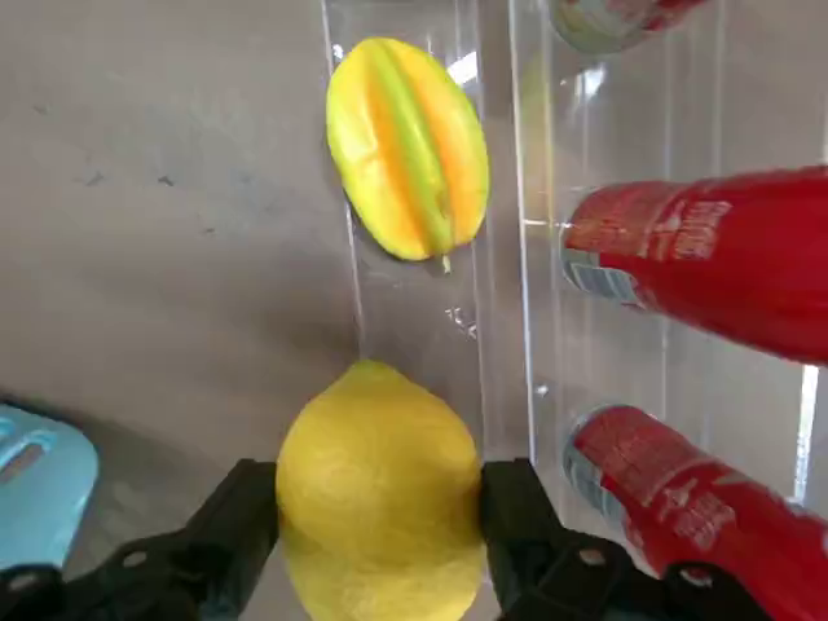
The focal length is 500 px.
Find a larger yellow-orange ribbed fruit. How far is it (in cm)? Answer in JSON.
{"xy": [408, 146], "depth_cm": 21.6}
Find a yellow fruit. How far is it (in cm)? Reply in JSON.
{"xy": [379, 497], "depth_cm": 11.7}
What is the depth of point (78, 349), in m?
0.264
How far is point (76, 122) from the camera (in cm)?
24.3
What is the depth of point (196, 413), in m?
0.283
